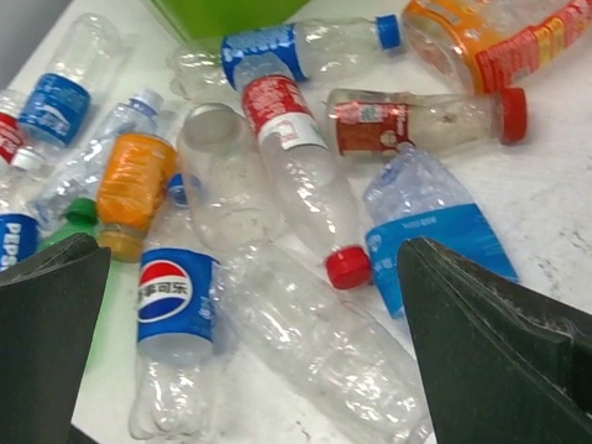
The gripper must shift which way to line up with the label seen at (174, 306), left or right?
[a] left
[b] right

[a] left

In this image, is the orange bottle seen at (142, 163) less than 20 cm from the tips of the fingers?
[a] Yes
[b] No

[b] No

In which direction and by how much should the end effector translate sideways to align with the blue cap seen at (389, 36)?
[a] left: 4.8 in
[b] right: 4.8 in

[b] right: 4.8 in

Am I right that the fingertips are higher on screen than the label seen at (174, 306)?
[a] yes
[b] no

[a] yes

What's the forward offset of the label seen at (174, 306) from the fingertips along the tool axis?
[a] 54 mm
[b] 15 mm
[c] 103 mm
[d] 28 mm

[c] 103 mm

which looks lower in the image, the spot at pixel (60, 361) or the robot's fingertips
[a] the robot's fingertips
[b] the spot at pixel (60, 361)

[b] the spot at pixel (60, 361)

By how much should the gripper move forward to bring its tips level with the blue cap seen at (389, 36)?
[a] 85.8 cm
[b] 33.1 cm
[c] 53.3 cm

[b] 33.1 cm

